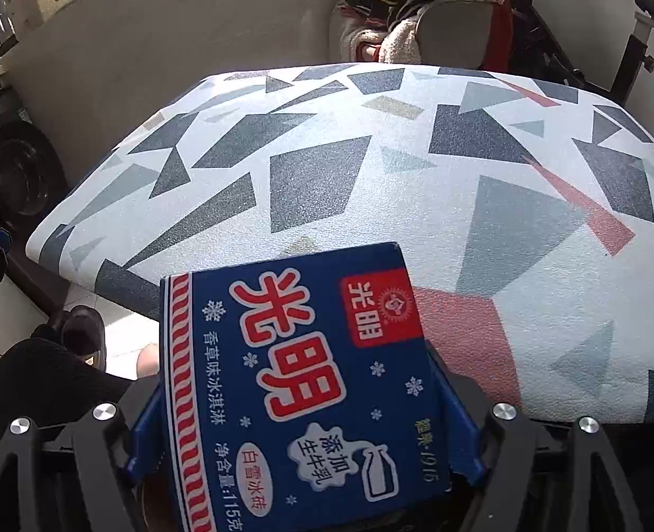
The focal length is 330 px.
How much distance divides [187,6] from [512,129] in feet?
4.040

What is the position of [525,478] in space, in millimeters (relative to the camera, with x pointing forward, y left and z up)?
(49, -43, -45)

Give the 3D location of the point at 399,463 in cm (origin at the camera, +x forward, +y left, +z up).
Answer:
(7.5, -2.0, -5.3)

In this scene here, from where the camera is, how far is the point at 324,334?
0.295ft

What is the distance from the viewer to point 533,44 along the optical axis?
0.811 meters

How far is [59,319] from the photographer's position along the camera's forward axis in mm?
818

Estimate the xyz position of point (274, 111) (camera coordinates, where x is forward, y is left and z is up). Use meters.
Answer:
(0.438, 0.075, 0.228)

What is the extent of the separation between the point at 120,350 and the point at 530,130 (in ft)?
3.465

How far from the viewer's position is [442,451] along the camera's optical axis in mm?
78

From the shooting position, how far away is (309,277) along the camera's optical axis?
97 mm

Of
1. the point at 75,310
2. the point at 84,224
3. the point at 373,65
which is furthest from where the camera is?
the point at 75,310

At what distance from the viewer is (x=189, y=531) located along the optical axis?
2.25 inches

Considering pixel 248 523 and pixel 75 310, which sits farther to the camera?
pixel 75 310

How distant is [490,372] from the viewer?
0.157 meters

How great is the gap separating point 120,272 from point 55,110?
1326mm

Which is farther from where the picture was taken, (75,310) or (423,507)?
(75,310)

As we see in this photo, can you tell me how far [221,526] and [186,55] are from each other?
1.411 m

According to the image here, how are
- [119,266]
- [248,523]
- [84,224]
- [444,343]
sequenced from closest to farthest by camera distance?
1. [248,523]
2. [444,343]
3. [119,266]
4. [84,224]

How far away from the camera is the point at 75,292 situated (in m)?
0.985

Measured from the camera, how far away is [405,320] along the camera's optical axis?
94 millimetres

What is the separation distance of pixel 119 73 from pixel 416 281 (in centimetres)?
139.3

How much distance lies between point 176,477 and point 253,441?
24 mm

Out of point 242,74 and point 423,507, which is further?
point 242,74
